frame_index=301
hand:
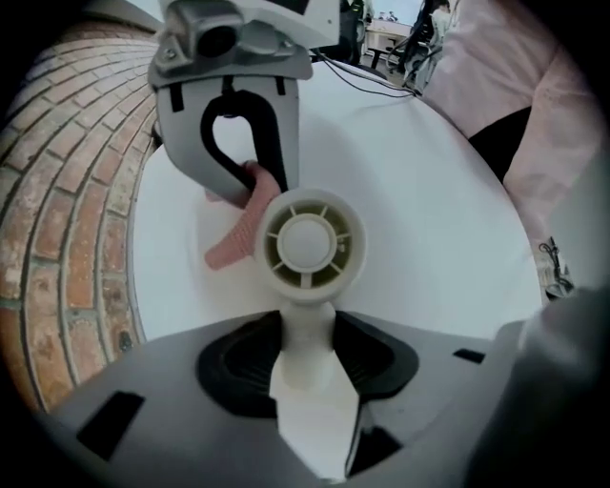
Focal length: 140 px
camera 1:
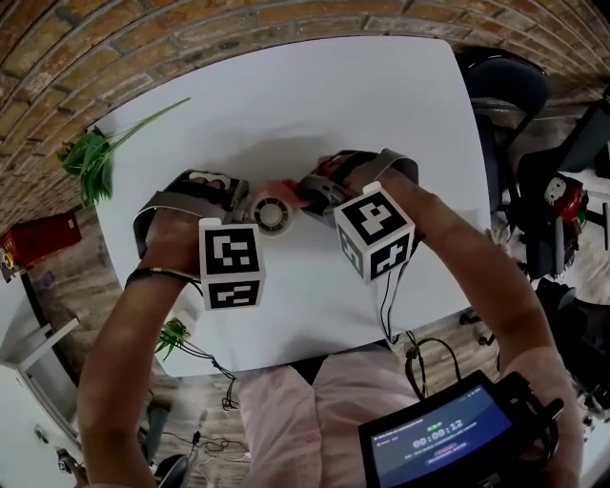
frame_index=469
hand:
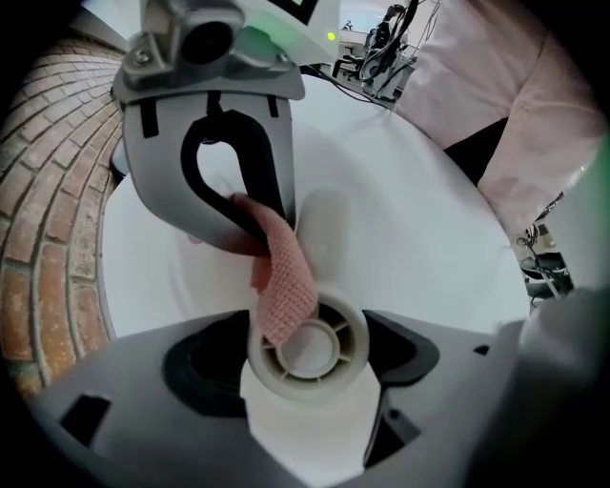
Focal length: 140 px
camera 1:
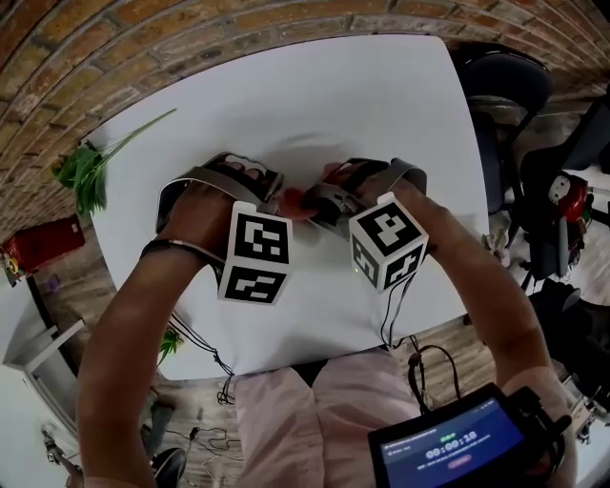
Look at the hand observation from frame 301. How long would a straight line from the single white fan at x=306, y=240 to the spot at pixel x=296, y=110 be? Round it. 9 cm.
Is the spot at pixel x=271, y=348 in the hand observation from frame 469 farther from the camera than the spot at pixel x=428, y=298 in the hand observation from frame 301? No.
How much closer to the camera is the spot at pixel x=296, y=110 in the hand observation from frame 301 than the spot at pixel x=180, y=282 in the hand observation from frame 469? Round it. 3 cm.
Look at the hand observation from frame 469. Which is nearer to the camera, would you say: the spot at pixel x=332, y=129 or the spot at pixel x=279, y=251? The spot at pixel x=279, y=251.
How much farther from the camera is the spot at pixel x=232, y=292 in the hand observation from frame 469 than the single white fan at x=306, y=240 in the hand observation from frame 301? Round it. 3 cm.
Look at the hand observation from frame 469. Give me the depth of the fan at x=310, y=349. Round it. 7 cm.
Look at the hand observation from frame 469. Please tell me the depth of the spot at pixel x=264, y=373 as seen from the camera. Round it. 6 cm.
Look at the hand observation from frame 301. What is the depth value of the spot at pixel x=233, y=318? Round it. 12 cm.
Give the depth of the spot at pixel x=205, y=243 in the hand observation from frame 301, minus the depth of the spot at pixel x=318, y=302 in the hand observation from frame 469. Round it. 7 cm.
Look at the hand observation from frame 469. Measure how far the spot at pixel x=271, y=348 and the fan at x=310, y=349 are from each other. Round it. 2 cm.
